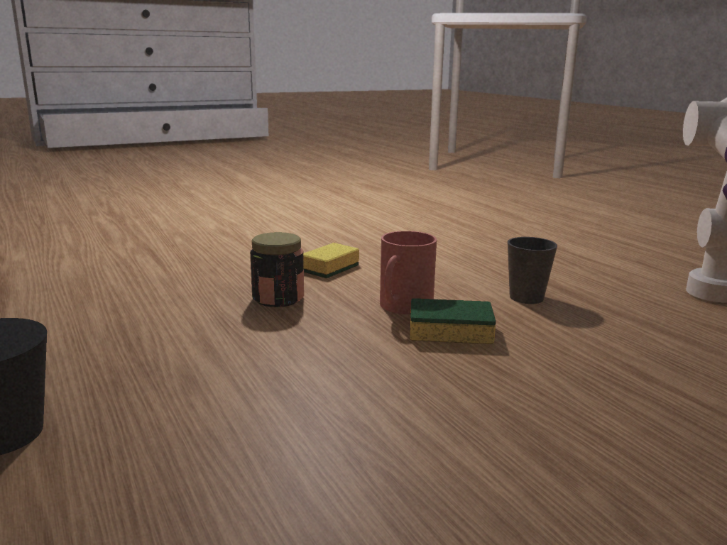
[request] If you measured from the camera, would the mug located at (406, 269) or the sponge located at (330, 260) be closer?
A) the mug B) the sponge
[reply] A)
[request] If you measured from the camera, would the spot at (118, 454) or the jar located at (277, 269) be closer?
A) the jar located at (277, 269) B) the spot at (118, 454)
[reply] B)
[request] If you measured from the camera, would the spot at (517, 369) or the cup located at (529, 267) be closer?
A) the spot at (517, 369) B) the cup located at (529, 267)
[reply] A)
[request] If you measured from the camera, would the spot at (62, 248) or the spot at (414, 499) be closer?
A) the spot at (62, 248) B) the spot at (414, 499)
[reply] B)
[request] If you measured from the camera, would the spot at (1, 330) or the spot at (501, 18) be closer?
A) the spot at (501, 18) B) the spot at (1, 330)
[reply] B)
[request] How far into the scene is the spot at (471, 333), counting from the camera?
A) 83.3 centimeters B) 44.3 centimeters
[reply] A)
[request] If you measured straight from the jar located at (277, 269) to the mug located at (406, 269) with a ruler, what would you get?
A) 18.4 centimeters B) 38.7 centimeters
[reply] A)
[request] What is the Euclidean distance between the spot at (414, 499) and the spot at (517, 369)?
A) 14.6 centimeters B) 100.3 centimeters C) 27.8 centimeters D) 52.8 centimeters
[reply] C)
